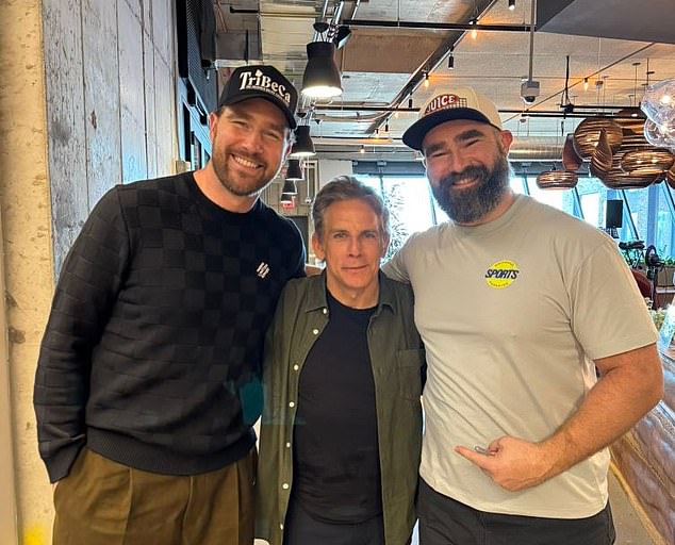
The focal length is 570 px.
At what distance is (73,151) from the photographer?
180 cm

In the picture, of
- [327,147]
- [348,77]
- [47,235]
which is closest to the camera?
[47,235]

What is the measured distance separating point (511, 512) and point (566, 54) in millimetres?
6674

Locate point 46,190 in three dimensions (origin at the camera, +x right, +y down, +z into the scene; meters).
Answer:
(-0.81, -0.23, 1.59)

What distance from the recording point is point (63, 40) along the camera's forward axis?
172 cm

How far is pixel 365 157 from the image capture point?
15172mm

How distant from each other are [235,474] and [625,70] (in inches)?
317

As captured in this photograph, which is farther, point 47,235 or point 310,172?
point 310,172

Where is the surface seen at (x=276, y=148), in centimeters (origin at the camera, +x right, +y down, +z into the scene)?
(-18, -36, 165)

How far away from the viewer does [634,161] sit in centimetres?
406

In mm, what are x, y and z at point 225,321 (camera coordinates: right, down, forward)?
(-302, 133, 1531)

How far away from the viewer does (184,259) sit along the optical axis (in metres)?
1.48

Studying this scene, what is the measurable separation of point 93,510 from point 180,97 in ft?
10.5

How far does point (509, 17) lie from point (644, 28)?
10.00ft

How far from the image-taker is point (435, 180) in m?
1.63

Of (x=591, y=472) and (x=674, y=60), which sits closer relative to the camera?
(x=591, y=472)

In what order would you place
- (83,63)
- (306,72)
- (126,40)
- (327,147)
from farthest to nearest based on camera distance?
(327,147), (306,72), (126,40), (83,63)

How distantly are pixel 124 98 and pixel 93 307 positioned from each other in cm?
141

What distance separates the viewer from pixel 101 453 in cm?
144

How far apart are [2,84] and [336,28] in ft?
11.2

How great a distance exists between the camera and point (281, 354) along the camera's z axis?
1.64 meters

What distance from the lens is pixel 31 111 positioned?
155 centimetres

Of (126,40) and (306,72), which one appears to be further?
(306,72)
